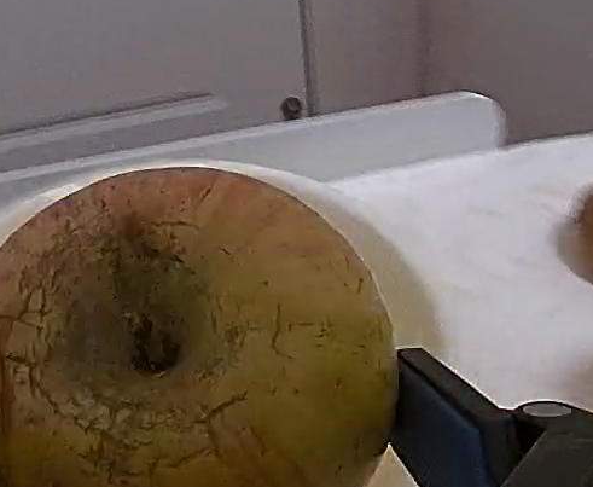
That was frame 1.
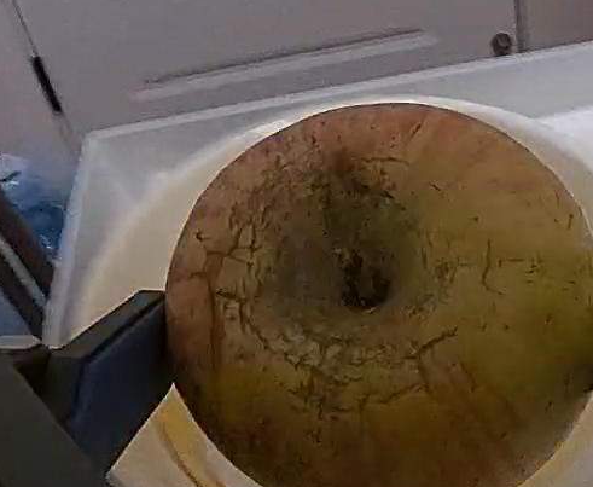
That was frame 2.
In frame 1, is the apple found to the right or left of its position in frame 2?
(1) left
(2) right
1
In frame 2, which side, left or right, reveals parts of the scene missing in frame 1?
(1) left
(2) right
1
